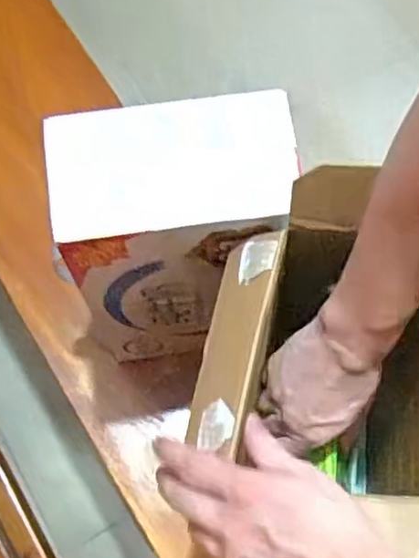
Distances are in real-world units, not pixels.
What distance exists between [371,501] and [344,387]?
0.090m

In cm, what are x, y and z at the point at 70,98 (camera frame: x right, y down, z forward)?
(-19.9, -25.7, 99.6)

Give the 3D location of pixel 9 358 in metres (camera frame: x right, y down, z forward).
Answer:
(-0.451, 0.181, 1.493)

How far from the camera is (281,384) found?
20.79 inches

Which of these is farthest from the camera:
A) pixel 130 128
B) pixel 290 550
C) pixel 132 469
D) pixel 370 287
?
pixel 132 469

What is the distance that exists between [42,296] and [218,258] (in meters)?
0.363

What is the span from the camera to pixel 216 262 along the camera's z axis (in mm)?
599

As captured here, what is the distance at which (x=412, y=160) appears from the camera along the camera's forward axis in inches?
15.30

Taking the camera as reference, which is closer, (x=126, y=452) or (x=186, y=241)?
(x=186, y=241)

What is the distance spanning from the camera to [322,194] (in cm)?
49.8

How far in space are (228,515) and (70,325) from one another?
19.99 inches

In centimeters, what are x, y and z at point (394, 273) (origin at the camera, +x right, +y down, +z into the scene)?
(11.9, -0.3, 42.9)

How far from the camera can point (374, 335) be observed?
46.1 cm

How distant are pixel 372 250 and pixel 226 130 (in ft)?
0.638

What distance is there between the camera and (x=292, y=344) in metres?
0.521

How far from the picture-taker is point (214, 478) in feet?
1.301

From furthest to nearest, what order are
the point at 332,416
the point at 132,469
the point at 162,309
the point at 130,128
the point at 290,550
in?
the point at 132,469
the point at 162,309
the point at 130,128
the point at 332,416
the point at 290,550

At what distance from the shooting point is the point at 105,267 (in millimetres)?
568

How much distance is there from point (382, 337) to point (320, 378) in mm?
64

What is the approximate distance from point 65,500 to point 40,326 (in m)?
0.491

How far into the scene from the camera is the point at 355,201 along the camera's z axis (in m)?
0.499

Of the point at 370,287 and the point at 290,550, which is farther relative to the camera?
the point at 370,287
